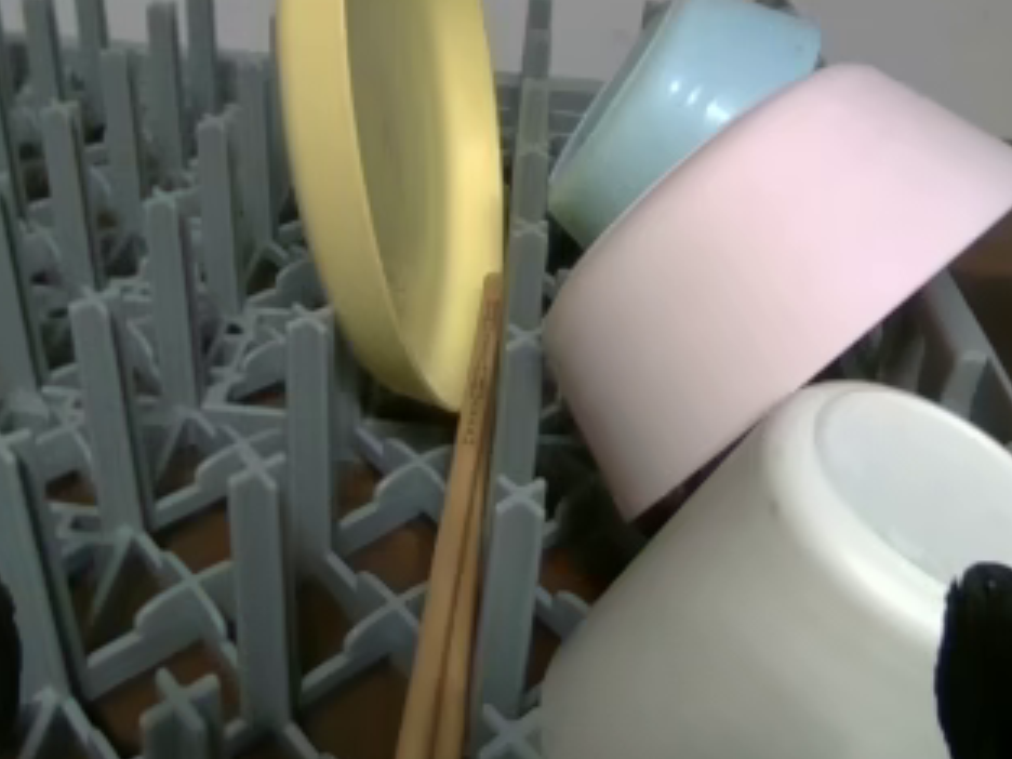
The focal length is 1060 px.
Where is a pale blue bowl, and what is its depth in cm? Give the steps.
Location: (721, 53)
Edge pixels: (550, 186), (775, 11)
Size in pixels = sqrt((775 - 550)^2 + (186 - 11)^2) = 285 px
Physical size: about 9.8 cm
Depth = focal length * physical size / size in pixels = 1060 * 9.8 / 285 = 36.4 cm
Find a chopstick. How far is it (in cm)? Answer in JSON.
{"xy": [452, 572], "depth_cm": 26.0}
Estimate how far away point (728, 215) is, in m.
0.20
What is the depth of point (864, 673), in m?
0.15
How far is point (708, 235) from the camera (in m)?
0.20
